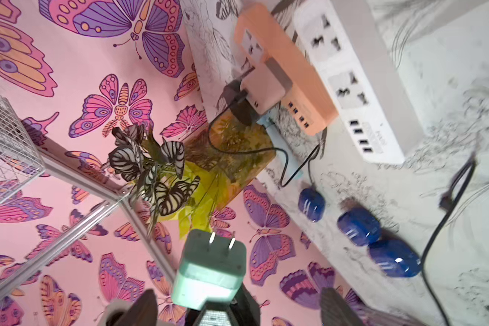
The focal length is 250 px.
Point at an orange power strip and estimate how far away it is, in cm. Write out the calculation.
Pixel: (262, 40)
Opposite edges: (242, 12), (327, 125)
Apparent span = sqrt((327 - 242)^2 + (125 - 12)^2) = 141 px
Real span: about 15.5 cm
Depth = focal length * real span / apparent span = 250 * 15.5 / 141 = 27.5 cm
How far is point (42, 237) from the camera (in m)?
0.77
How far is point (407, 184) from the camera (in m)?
0.28
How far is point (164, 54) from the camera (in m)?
0.59
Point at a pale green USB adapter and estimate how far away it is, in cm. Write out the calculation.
Pixel: (213, 262)
Opposite edges: (201, 309), (221, 236)
Apparent span = sqrt((221 - 201)^2 + (309 - 236)^2) = 76 px
Real span: about 5.1 cm
Depth = focal length * real span / apparent span = 250 * 5.1 / 76 = 16.8 cm
